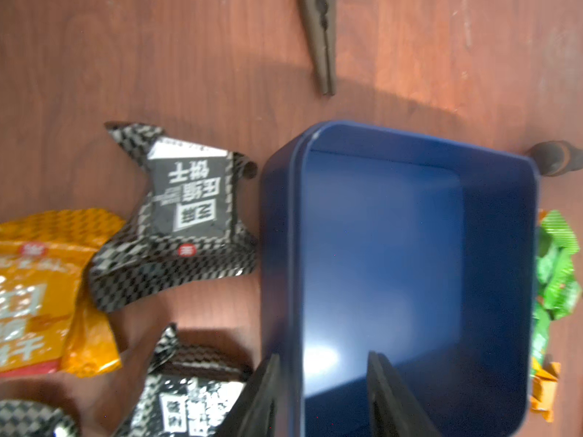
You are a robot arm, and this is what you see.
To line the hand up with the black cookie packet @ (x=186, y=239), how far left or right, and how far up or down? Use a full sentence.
The lateral and vertical move bringing the gripper in line with the black cookie packet @ (x=186, y=239) is 0.061 m to the left and 0.034 m up.
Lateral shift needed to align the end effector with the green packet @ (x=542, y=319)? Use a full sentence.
I need to move sideways to line up with the green packet @ (x=542, y=319), and the move is 0.243 m to the right.
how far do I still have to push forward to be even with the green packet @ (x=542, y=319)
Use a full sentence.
Moving straight along its axis, the tool tip reaches the level of the green packet @ (x=542, y=319) after 0.138 m.
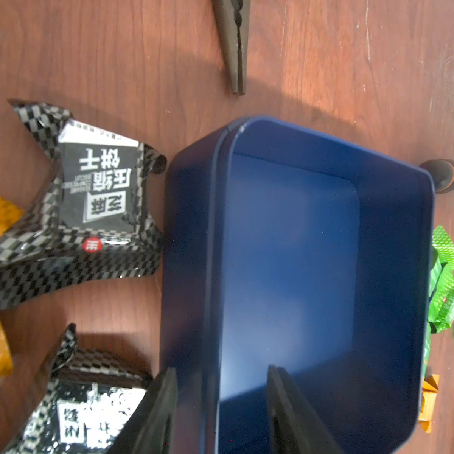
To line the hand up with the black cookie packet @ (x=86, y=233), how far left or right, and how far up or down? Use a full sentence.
The lateral and vertical move bringing the gripper in line with the black cookie packet @ (x=86, y=233) is 0.054 m to the left and 0.042 m up.
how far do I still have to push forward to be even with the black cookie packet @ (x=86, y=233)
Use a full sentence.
Moving straight along its axis, the tool tip reaches the level of the black cookie packet @ (x=86, y=233) after 0.027 m.
